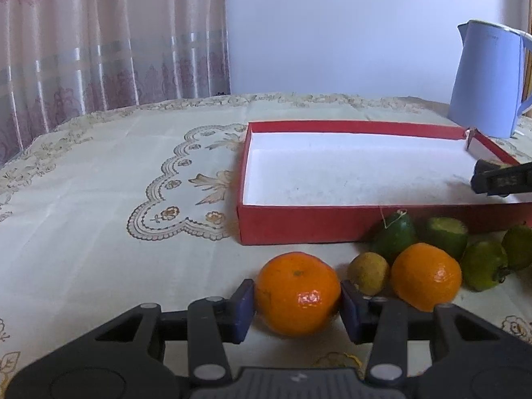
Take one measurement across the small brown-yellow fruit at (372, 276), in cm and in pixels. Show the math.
Physical span ~ 2.6 cm
Edges: (354, 258), (384, 287)
Apparent span = sqrt((384 - 354)**2 + (287 - 258)**2) = 42 px
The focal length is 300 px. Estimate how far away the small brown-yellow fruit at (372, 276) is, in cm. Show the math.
Depth = focal length * physical span / apparent span = 300 * 2.6 / 42 = 18.6 cm
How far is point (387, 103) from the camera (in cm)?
61.7
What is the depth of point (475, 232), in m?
0.23
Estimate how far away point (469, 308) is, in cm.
16.8
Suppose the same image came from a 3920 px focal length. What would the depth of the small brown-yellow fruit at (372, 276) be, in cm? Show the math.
Depth = focal length * physical span / apparent span = 3920 * 2.6 / 42 = 242.7 cm
